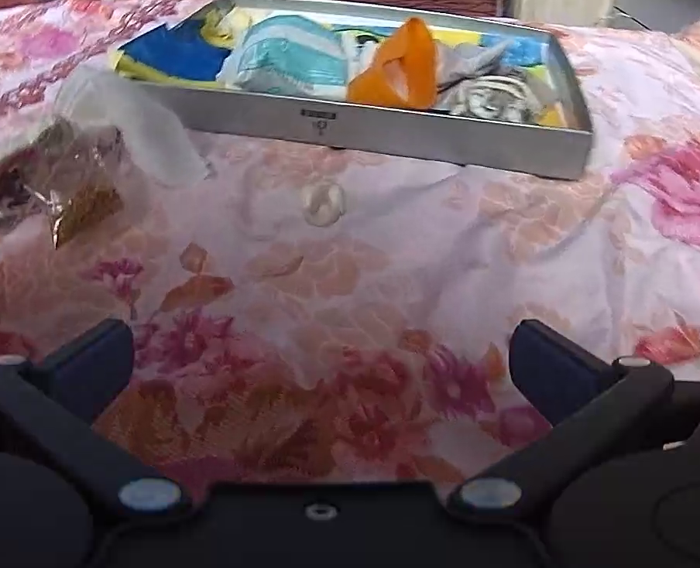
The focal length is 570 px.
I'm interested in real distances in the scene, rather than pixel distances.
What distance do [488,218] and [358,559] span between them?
31.3 centimetres

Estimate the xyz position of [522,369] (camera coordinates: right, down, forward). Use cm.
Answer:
(3.9, 2.0, 13.1)

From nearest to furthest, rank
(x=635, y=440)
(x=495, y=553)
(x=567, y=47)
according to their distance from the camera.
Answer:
1. (x=495, y=553)
2. (x=635, y=440)
3. (x=567, y=47)

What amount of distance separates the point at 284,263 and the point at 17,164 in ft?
0.50

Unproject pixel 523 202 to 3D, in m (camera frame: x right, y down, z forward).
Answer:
(0.110, -0.050, 0.366)

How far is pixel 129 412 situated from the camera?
0.23 metres

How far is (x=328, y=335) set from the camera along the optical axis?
0.27 metres

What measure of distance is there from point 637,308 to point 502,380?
0.319ft

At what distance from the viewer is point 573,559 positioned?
0.167ft

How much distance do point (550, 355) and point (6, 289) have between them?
268 mm

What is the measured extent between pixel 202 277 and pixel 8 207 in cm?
12.0

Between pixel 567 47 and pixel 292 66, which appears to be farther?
pixel 567 47

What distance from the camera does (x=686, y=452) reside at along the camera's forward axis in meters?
0.06

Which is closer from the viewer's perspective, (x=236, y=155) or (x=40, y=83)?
(x=236, y=155)

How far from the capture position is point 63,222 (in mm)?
302

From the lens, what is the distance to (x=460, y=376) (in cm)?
25.7

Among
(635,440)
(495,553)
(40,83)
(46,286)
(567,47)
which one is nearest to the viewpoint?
(495,553)

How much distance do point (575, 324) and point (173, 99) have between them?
30.8 cm

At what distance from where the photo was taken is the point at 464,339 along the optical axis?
0.900ft

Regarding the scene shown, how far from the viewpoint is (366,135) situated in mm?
398

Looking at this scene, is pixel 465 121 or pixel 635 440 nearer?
pixel 635 440

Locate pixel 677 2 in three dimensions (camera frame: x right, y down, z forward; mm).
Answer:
(596, -480, 860)

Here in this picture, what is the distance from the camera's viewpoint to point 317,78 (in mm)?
408
